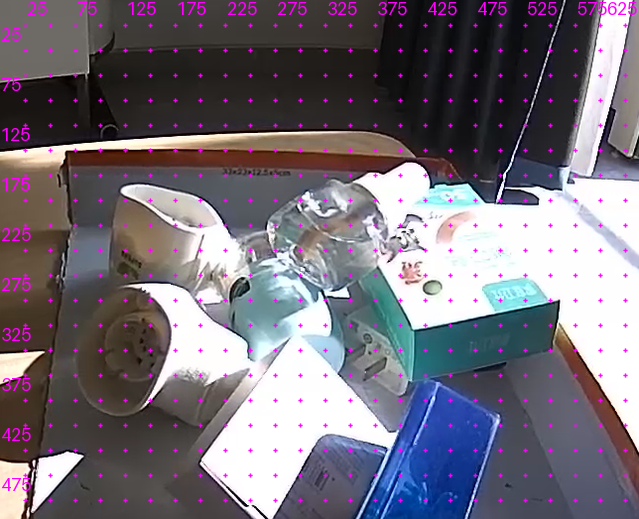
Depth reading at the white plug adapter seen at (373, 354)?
0.268 meters
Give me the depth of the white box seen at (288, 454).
0.200 meters
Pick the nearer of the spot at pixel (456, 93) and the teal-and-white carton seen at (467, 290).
the teal-and-white carton seen at (467, 290)
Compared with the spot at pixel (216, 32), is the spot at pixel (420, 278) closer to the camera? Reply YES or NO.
YES
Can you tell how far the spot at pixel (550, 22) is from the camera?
1.131 meters
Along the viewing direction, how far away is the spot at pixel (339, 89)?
1.558 meters
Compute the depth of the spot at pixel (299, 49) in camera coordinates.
1.583 meters
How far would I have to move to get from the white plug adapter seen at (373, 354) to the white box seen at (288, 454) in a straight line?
0.075 meters
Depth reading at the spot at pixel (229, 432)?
0.194 meters
